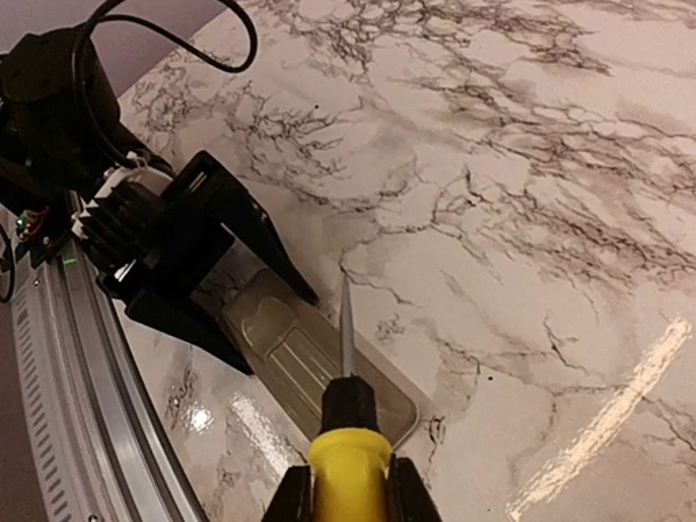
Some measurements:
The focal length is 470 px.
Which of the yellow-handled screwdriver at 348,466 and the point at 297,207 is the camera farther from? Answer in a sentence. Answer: Ranking the yellow-handled screwdriver at 348,466 and the point at 297,207 by depth, the farther comes out as the point at 297,207.
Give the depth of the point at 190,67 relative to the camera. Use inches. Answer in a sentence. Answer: Relative to the camera, the point at 190,67 sits at a depth of 21.0 inches.
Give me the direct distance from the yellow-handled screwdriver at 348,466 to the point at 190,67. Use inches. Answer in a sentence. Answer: The straight-line distance between the yellow-handled screwdriver at 348,466 and the point at 190,67 is 22.2 inches.
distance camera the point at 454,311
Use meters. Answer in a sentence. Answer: In camera coordinates, the point at 454,311 has a depth of 0.239 meters.
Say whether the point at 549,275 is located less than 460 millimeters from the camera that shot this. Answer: Yes.
